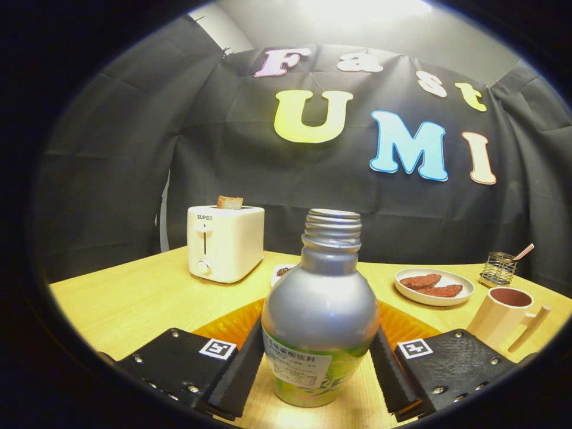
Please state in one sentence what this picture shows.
A gripper is positioned around a metallic bottle at a table that also holds a toaster, a plate of food and a mug, with colourful letters on a dark backdrop.
Pick the nearer of the white plate near <409, 292> and the point near <230, 326>.
the point near <230, 326>
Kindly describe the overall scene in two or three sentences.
The view looks across a light wooden table on which a toaster with bread in it, a plate of reddish-brown food, a mug and a wire container are arranged. In the foreground, a bottle with a label stands between the two black jaws of a gripper. Black fabric hangs behind the table, decorated with large colourful letters.
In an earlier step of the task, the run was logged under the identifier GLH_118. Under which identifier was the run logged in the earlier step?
GLH_118
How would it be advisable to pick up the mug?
Grasp it by its handle, keeping it upright.
